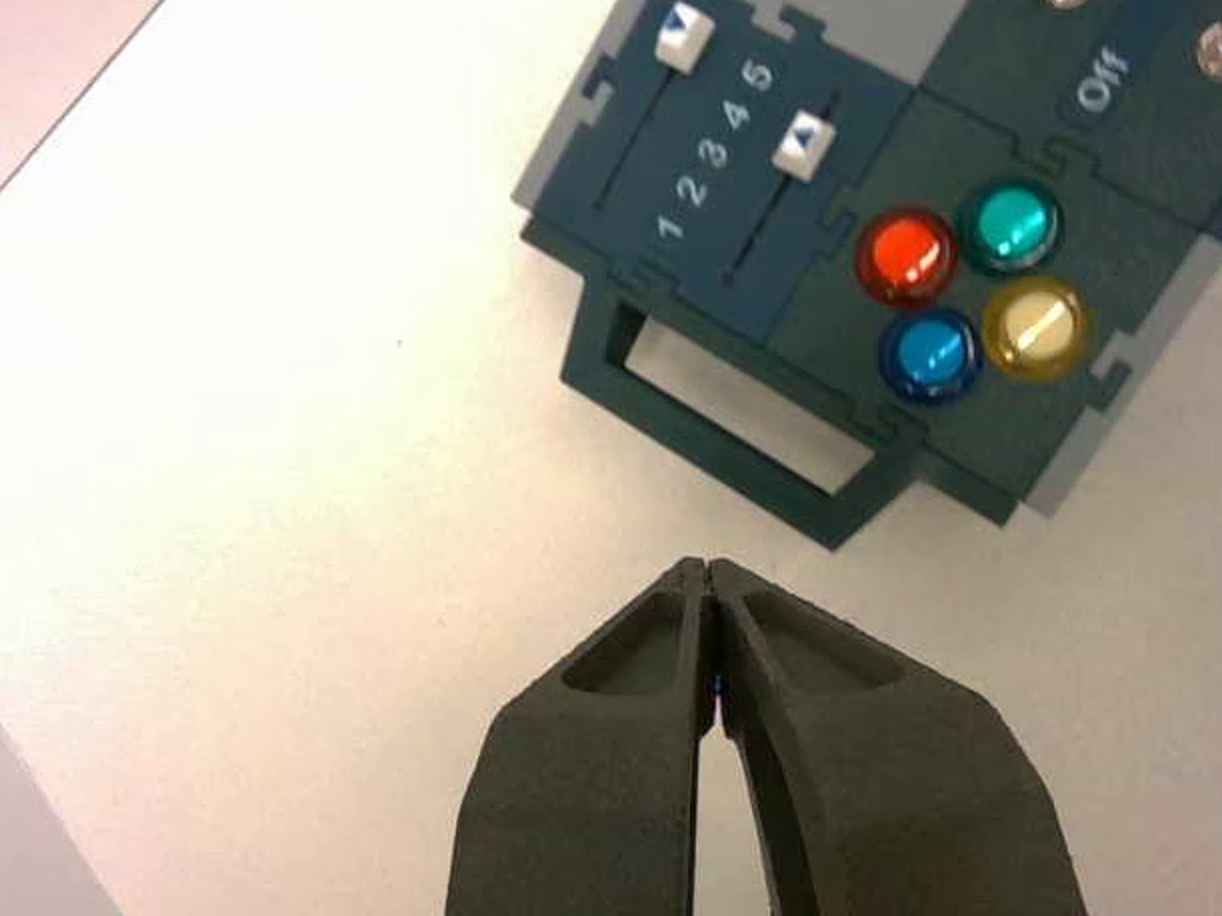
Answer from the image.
Is the red button narrow enough to fit between fingers with a 3 inches opening? Return a boolean.
Answer:
True
quick one: in the image, would the dark carrying handle go down or up to get to the red button?
Answer:
Up.
